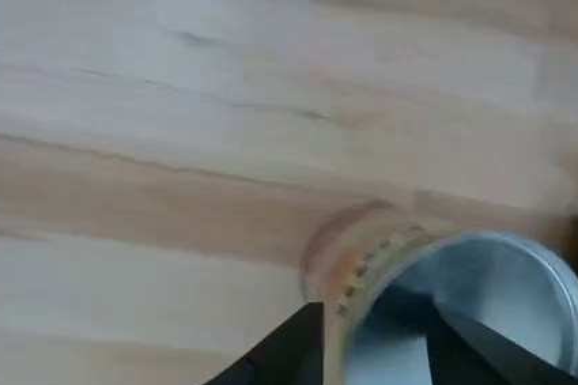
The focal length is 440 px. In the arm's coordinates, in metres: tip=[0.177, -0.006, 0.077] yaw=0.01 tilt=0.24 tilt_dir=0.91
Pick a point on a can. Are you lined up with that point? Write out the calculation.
Can: at (422, 267)
Spot straight below the gripper: (373, 315)
Gap right in the picture: about 0.011 m
Gap up in the picture: about 0.012 m
Picture right, in the arm's axes = (cos(yaw), sin(yaw)) = (cos(0.01), sin(0.01)) = (1.000, 0.010)
Picture up, in the arm's axes = (-sin(yaw), cos(yaw)) = (-0.010, 1.000)
Move = gap right * picture right + gap up * picture up = 0.011 * (1.000, 0.010) + 0.012 * (-0.010, 1.000) = (0.011, 0.012) m
Target = tip + move = (0.177, -0.006) + (0.011, 0.012) = (0.188, 0.006) m
Distance to move = sqrt(0.011^2 + 0.012^2) = 0.016 m
Lined up (within 0.02 m)? 0.016 < 0.02, so yes
